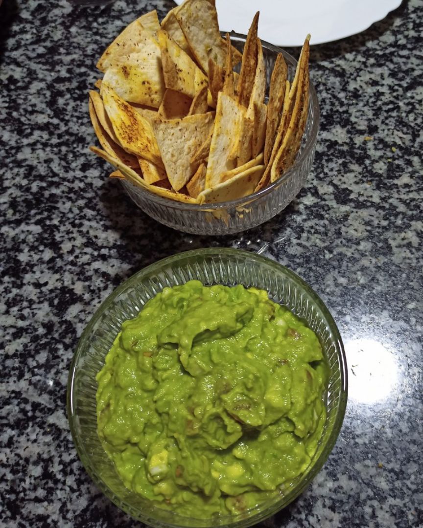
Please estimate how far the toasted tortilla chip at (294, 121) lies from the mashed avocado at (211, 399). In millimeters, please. Around 161 millimeters
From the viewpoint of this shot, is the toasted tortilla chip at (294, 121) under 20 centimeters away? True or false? False
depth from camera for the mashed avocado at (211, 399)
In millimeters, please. Around 390 millimeters
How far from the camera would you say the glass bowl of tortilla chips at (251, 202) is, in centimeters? Around 44.9 centimeters
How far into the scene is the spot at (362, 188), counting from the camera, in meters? Around 0.521 meters
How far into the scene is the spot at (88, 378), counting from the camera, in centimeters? Around 43.8 centimeters
